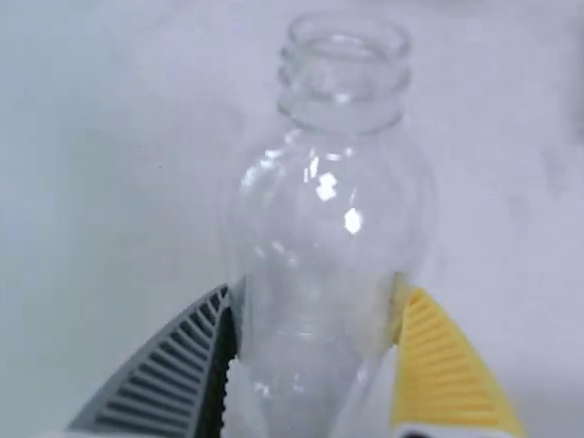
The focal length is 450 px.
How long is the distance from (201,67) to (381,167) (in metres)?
0.088

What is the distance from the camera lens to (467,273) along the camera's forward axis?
0.175 meters

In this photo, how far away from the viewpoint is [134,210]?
0.220 metres

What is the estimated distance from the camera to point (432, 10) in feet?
0.512

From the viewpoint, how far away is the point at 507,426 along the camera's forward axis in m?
0.079

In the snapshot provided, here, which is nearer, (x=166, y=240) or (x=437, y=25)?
(x=437, y=25)

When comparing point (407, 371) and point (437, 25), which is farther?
point (437, 25)

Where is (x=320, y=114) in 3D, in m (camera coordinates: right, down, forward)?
(0.011, -0.039, 0.167)

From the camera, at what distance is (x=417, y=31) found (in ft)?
0.522

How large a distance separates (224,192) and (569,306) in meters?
0.144

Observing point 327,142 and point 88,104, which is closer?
point 327,142

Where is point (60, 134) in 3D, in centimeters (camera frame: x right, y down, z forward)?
(-11.5, -4.2, 22.5)

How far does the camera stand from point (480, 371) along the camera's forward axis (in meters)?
0.093

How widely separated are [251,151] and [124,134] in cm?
6.7

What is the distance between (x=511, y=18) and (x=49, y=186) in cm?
22.2

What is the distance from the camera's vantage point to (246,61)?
183 millimetres

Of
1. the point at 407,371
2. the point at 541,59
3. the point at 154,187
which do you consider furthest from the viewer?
the point at 154,187

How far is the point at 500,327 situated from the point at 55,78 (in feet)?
0.750

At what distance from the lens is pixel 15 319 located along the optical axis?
10.59 inches

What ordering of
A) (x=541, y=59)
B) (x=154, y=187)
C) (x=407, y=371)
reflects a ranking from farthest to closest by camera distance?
(x=154, y=187) > (x=541, y=59) > (x=407, y=371)

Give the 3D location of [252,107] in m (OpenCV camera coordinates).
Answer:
(-0.016, -0.046, 0.187)

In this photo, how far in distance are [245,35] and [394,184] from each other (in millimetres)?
84

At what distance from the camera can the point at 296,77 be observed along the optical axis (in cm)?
17.2
